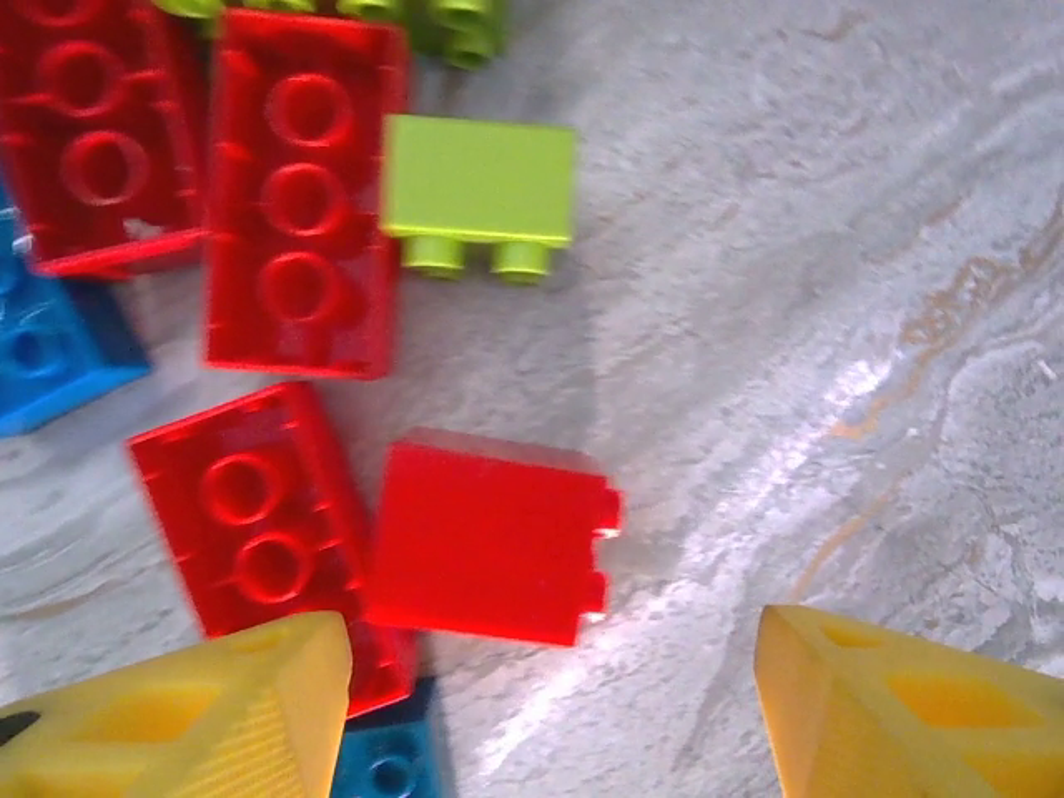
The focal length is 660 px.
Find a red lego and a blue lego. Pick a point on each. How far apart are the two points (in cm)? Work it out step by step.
Red lego: at (489, 527), depth ≈ 11.2 cm
Blue lego: at (393, 748), depth ≈ 12.8 cm
Gap in the image plane ≈ 5.2 cm
Depth gap = 12.8 - 11.2 = 1.6 cm
Distance = √(gap in the image plane² + depth gap²) = √(5.2² + 1.6²) = 5.4 cm
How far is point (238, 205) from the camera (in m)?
0.119
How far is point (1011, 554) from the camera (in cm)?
15.0
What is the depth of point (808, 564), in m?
0.148
